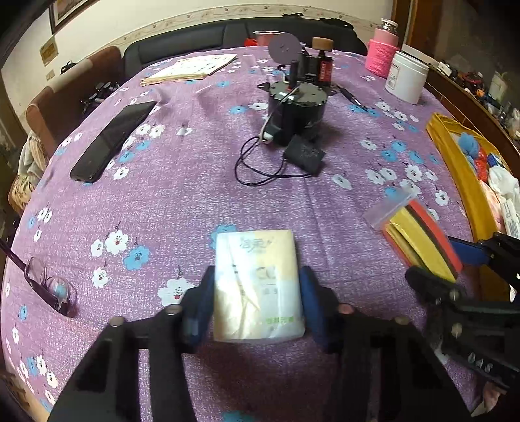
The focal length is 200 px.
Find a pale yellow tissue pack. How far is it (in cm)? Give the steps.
Location: (257, 284)
Edge pixels: (215, 289), (299, 285)
Size in the image = sqrt((299 - 215)^2 + (289 - 285)^2) = 84 px
True size ≈ 4.6 cm
Depth = focal length * true size / size in the image = 200 * 4.6 / 84 = 11.0 cm
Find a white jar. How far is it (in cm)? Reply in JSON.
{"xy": [403, 85], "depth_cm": 26.7}
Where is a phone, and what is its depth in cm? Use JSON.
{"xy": [107, 144], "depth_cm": 20.1}
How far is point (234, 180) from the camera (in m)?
0.169
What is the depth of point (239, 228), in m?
0.145
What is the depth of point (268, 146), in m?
0.188
